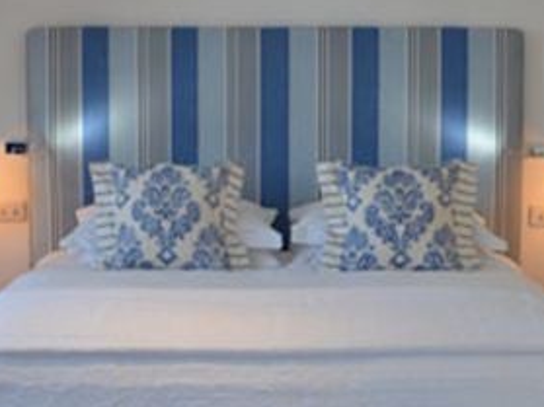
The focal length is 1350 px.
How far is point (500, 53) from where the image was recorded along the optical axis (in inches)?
195

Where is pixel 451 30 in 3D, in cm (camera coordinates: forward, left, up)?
(497, -66, 63)

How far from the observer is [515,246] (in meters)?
5.05

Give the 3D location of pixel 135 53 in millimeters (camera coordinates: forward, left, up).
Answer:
(4970, 501, 550)

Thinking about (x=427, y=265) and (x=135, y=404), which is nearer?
(x=135, y=404)

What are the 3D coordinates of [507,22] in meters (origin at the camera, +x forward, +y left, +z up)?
(5.00, -0.87, 0.67)

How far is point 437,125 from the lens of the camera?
4990mm

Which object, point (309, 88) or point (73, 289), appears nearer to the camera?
point (73, 289)

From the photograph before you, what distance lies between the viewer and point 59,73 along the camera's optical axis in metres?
4.97

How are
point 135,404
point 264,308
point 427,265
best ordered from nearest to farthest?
point 135,404, point 264,308, point 427,265

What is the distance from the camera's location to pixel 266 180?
4998mm

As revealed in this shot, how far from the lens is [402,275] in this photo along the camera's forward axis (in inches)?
168

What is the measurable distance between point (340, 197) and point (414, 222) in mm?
287

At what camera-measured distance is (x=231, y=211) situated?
4.58 meters

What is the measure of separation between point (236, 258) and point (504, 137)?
117 centimetres

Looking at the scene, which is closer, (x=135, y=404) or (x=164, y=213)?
(x=135, y=404)

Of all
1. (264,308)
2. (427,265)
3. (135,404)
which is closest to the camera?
(135,404)

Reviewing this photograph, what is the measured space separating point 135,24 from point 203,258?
107cm

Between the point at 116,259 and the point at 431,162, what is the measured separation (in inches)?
50.8

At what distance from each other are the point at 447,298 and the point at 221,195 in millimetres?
1034

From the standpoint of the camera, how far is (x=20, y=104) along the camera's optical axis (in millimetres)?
5031

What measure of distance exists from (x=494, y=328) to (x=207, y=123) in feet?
6.07

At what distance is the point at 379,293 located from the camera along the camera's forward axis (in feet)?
12.9
